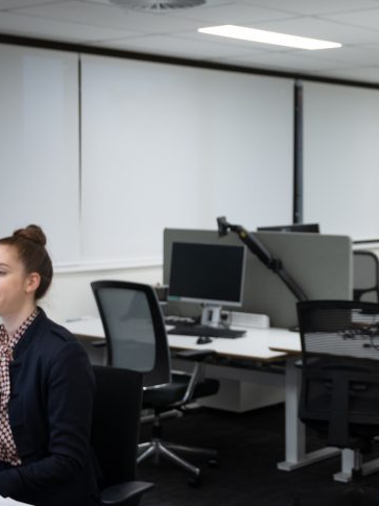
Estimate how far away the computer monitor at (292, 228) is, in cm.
633.2
